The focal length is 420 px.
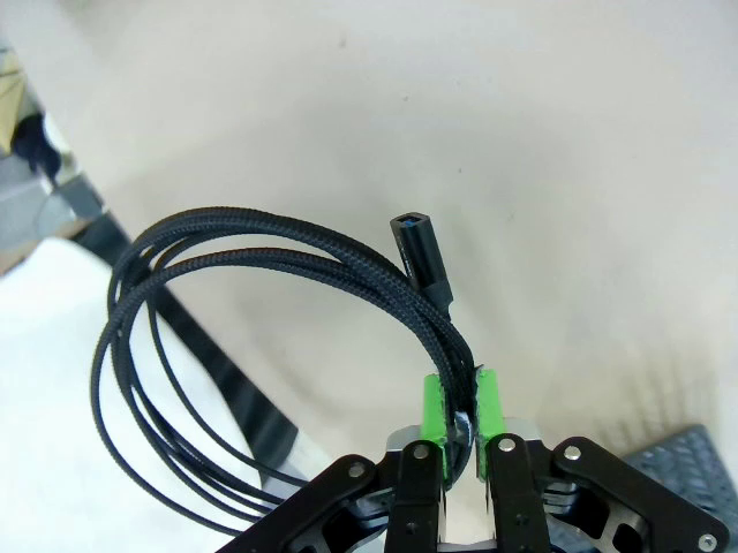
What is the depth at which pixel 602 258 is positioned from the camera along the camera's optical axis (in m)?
0.22

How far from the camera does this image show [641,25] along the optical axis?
15.3 cm

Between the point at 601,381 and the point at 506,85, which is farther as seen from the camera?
the point at 601,381

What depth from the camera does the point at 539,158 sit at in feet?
0.67

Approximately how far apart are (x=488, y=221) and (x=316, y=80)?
126mm

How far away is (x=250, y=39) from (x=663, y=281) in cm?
28.9

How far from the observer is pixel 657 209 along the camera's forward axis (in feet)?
0.65

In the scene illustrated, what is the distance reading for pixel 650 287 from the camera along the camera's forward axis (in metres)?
0.22

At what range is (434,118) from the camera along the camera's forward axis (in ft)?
0.69

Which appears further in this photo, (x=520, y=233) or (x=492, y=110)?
(x=520, y=233)

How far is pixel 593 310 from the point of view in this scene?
23.6 centimetres

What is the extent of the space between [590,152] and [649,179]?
39mm

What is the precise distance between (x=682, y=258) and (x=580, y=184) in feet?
0.27

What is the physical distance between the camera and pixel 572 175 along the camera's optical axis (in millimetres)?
204

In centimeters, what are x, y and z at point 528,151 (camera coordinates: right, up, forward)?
(8.4, 7.0, 20.5)

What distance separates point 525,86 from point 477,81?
0.03 metres

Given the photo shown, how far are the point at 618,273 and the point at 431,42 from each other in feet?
0.56

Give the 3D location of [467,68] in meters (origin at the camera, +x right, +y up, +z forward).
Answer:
(0.050, 0.111, 0.193)

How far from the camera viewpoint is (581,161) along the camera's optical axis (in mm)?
199

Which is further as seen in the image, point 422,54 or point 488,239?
point 488,239

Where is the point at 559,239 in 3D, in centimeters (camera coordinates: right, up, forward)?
(10.8, 2.5, 22.2)
